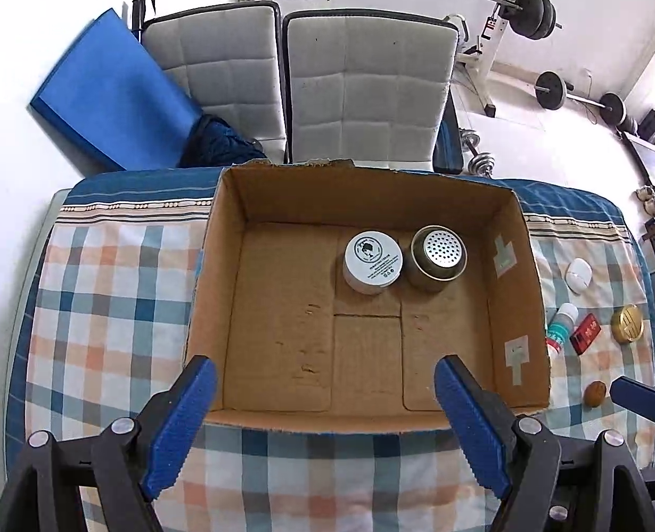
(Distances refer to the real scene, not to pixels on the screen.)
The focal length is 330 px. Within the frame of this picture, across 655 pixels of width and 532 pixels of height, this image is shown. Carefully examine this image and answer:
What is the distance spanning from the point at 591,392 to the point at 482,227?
30.3 centimetres

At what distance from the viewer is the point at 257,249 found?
1.344 ft

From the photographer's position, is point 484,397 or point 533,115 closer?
point 484,397

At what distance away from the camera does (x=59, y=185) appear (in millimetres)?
496

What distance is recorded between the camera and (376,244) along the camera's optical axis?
0.38 metres

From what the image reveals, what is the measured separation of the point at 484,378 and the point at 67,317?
570mm

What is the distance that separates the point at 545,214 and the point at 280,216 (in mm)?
410

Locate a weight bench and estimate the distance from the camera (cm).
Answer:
[498, 35], 137.6 cm

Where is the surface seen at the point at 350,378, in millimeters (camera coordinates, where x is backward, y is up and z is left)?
(-355, -127, -26)

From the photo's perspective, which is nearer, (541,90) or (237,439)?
(237,439)

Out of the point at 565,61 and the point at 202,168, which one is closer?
the point at 202,168

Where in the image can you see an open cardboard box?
(516, 312)

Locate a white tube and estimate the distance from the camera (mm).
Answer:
[562,326], 362 mm

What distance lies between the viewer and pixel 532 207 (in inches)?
17.44

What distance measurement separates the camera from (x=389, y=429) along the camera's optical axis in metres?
0.24

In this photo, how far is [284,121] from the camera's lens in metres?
0.79

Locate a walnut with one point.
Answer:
(595, 393)

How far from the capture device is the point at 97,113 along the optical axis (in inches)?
19.80

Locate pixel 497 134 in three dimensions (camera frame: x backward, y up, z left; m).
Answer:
(-1.562, 0.739, -0.954)

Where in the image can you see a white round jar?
(371, 262)

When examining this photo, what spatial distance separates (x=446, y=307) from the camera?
39.2 centimetres

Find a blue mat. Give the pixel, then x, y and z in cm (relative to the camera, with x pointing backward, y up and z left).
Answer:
(109, 89), at (-51.4, 38.5, 46.8)

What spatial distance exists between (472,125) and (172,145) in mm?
1540
